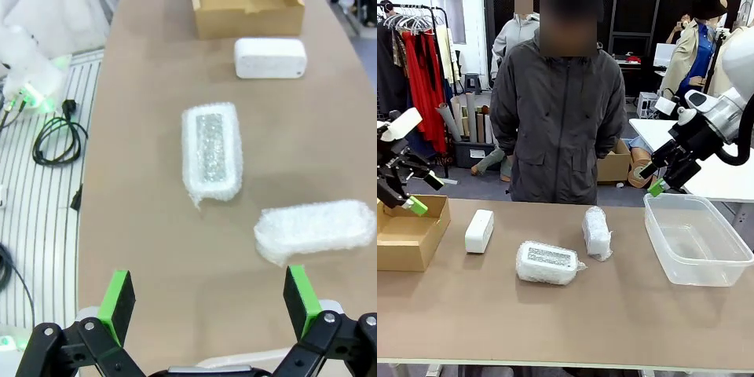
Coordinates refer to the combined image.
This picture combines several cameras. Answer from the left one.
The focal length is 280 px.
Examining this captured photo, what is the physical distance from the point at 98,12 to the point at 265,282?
1979 mm

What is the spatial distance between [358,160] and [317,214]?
0.19 metres

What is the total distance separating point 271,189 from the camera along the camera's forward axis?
0.45 m

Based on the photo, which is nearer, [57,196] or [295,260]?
[295,260]

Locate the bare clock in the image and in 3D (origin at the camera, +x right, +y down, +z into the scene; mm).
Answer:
(270, 59), at (149, -240, 478)

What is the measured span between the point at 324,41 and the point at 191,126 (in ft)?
1.37

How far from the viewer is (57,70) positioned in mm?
761

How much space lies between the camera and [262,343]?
370mm

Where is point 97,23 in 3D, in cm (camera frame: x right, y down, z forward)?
(-62.8, -110.8, 163.9)

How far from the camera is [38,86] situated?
711 mm

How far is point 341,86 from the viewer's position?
0.51 metres

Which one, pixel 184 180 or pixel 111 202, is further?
pixel 111 202

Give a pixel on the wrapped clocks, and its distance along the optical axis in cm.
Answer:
(212, 151), 42.2 cm

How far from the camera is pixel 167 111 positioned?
53.3 cm

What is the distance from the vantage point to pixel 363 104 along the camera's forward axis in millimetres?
488

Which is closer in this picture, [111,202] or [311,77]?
[111,202]

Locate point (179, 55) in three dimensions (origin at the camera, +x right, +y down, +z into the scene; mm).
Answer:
(-23, -292, 584)

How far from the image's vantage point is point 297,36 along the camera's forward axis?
1.872ft

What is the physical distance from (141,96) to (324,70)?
0.39m
